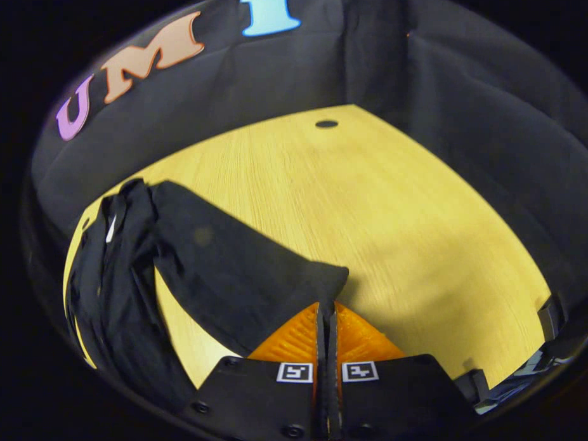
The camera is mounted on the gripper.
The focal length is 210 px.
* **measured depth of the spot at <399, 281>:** 0.173 m.
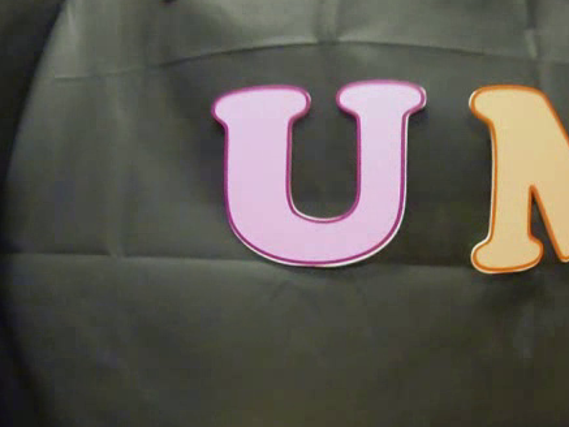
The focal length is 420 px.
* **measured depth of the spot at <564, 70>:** 0.511 m.
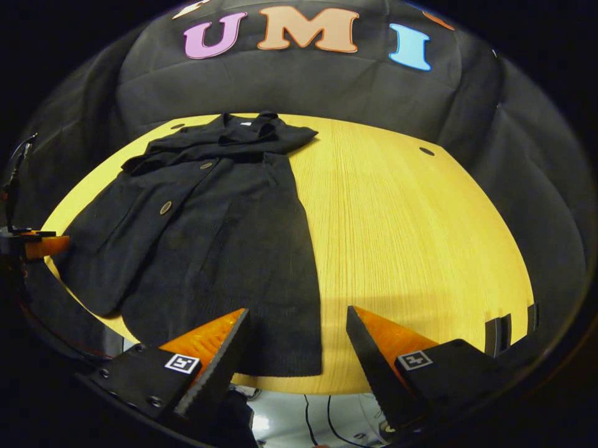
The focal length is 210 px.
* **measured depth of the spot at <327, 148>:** 0.385 m.
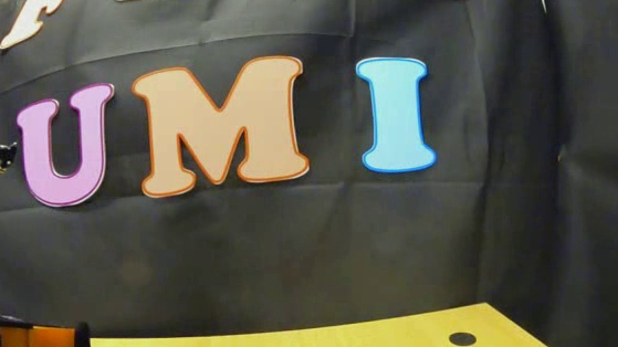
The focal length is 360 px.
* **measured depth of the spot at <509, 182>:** 0.816 m.
